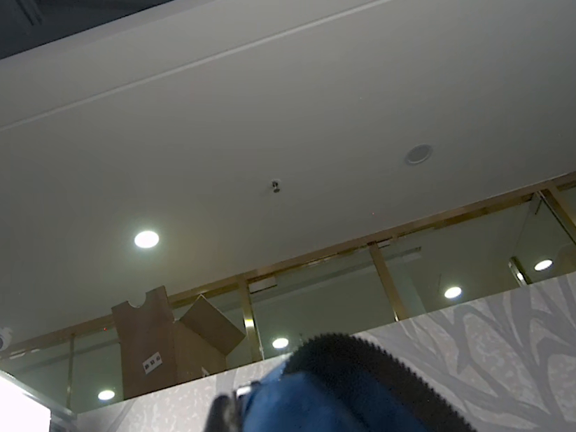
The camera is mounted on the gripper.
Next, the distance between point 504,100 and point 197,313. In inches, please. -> Roughly 66.1 in.
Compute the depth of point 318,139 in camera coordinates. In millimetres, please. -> About 2098 mm.
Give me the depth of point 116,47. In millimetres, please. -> 1495 mm from the camera.
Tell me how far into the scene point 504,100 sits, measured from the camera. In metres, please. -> It's roughly 2.215 m from the lens.
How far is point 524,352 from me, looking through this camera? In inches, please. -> It's about 31.1 in away.
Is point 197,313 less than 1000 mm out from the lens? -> no
